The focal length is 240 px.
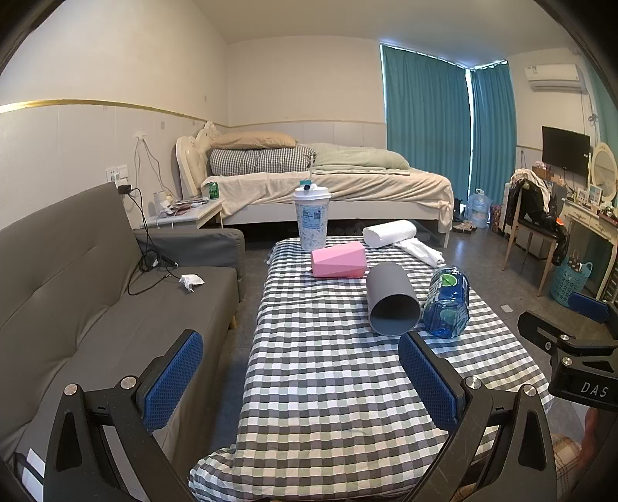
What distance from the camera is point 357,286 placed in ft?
1.363

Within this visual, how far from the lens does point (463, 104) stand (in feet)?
7.991

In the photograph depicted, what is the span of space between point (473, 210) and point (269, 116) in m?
2.892

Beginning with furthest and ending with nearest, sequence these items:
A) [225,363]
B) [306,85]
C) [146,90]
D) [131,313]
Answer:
[306,85] > [146,90] > [225,363] > [131,313]

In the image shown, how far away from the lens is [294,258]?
519mm

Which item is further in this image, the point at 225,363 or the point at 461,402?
the point at 225,363

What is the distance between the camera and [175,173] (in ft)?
4.895

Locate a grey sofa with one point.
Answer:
(77, 278)

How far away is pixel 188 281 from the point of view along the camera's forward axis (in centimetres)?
78.5

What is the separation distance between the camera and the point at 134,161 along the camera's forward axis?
1007 mm

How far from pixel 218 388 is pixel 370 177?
5.253 ft

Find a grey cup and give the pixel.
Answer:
(391,297)

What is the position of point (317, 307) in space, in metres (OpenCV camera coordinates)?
(0.027, 0.066, 0.360)

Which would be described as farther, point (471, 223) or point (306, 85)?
point (306, 85)

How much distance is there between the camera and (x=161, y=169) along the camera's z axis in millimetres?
1300

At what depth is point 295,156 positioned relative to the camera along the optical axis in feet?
5.633

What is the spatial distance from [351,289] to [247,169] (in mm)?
1589

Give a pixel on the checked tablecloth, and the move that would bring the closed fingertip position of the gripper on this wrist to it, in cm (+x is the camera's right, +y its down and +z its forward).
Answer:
(328,386), offset (3.2, 9.9, 10.4)

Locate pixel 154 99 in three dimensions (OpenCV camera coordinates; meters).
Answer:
(-0.964, -1.093, 1.065)

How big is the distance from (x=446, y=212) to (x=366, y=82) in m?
2.242

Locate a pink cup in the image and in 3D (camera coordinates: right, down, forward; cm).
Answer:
(339, 260), at (7.0, -0.7, 42.3)
